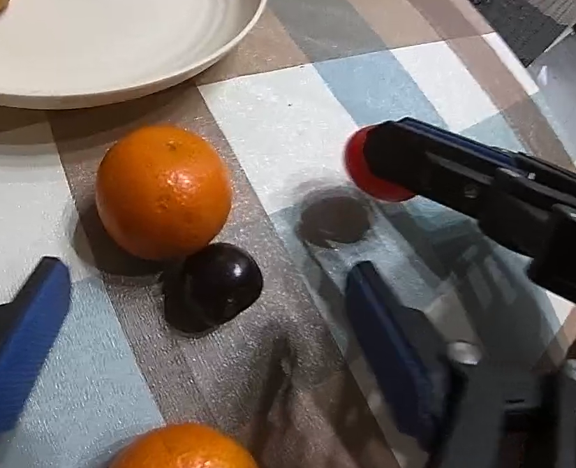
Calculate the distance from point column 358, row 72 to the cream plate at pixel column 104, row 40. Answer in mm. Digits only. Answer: 133
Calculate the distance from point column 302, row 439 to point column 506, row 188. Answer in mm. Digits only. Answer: 101
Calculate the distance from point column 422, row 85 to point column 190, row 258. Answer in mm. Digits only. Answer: 182
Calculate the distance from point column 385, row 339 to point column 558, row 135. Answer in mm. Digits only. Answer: 299
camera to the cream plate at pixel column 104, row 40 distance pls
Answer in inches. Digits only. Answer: 6.4
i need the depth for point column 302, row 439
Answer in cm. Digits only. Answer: 13.6
